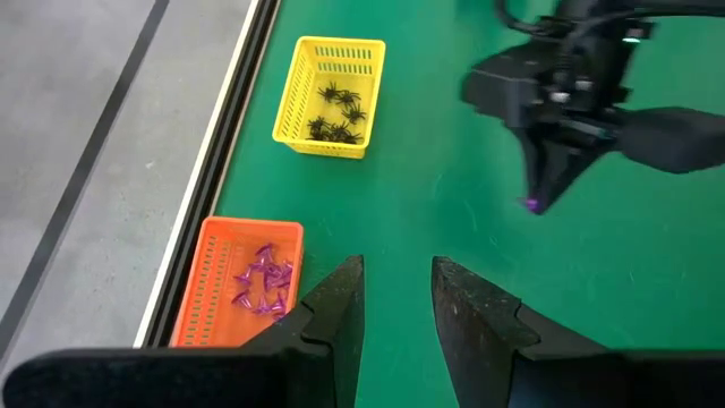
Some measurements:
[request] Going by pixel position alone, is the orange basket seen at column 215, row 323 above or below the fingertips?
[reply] Below.
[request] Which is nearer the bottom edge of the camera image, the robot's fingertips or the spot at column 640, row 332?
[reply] The spot at column 640, row 332.
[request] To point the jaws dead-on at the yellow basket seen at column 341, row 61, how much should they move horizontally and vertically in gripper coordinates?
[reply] 4.4 cm left; 7.2 cm up.
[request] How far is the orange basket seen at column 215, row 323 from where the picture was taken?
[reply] 41.0 cm.
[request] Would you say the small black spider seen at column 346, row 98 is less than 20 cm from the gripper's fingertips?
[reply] No
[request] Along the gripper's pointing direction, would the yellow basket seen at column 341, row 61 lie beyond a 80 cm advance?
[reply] No
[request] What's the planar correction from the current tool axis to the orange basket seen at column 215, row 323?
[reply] 17.9 cm left; 20.6 cm down.
